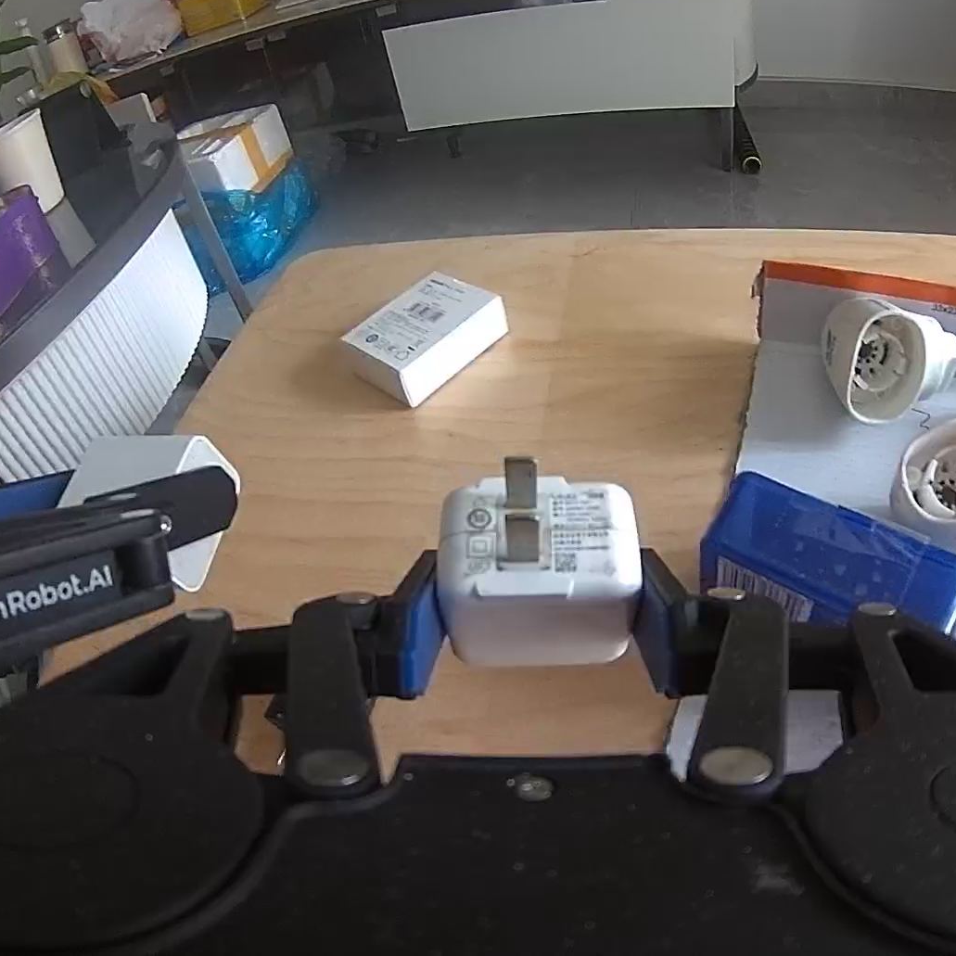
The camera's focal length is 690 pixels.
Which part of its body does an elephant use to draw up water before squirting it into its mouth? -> An elephant uses its trunk to draw up water.
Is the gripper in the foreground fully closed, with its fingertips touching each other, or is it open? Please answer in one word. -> Open
Measure how far the folding-prong charger seen at <540, 572> and the thing seen at <836, 554> are from each other. -> 123 mm.
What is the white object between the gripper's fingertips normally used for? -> Charging electronic devices
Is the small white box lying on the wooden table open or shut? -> It appears shut
